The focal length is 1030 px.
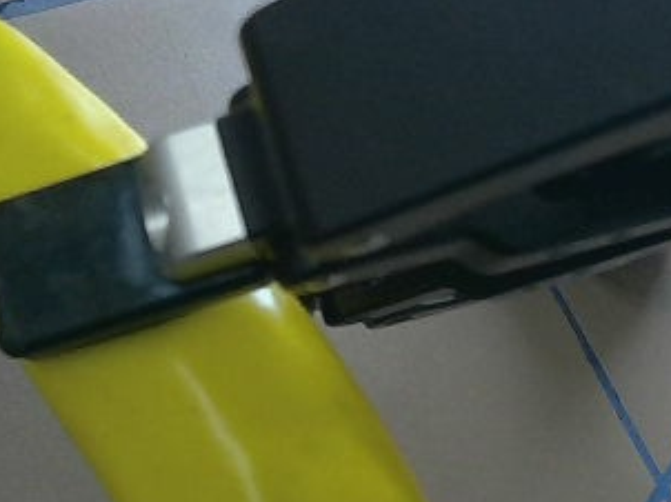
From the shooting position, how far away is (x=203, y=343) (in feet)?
0.50

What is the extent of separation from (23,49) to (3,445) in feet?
0.72

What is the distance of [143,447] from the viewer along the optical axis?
15.0 centimetres

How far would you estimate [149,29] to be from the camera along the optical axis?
48.2 centimetres

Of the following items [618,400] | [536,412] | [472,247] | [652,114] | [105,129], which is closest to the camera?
[652,114]

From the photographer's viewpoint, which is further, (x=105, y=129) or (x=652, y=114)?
(x=105, y=129)

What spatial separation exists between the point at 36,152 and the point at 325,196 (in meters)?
0.07

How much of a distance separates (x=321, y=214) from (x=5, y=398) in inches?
11.33

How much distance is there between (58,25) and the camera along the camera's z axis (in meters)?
0.45

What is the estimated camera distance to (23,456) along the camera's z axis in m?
0.37

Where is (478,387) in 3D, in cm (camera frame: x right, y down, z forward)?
(7.6, 7.3, 55.8)

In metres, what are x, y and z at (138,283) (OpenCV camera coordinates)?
(-0.026, 0.004, 0.135)

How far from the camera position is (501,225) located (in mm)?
136

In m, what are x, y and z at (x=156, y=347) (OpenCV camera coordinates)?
(-0.026, 0.014, 0.149)

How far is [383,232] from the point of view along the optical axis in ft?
0.37

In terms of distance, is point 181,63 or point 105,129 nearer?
point 105,129

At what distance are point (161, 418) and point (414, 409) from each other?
1.234ft

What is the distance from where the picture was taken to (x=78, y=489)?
37.7cm

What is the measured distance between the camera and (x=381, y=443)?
0.16 m

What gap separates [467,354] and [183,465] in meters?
0.42

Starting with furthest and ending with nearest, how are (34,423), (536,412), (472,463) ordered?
(536,412) → (472,463) → (34,423)

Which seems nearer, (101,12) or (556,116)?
(556,116)

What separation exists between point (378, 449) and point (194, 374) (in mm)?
32
